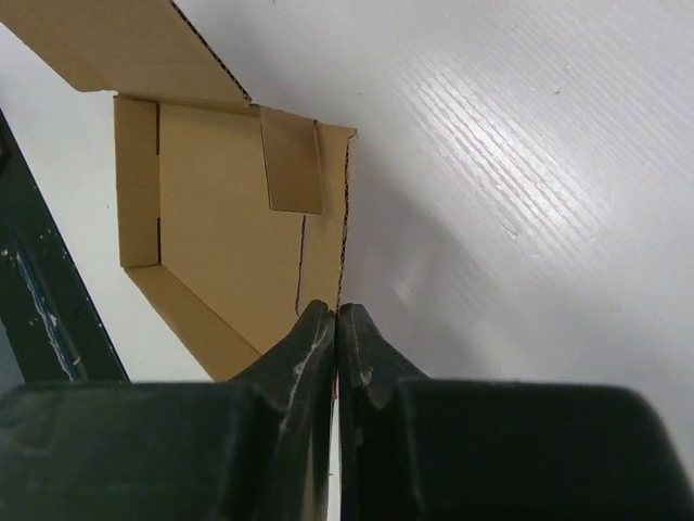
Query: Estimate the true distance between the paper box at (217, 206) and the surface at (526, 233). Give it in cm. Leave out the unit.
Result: 17.9
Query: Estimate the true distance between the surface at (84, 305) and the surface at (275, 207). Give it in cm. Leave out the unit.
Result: 33.6
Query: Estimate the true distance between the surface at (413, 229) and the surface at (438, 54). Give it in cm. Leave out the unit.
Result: 10.4
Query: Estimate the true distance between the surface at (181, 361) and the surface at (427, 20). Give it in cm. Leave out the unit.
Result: 30.2
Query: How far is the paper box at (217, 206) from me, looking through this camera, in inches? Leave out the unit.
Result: 10.2
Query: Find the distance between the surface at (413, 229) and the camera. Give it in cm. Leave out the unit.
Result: 25.5
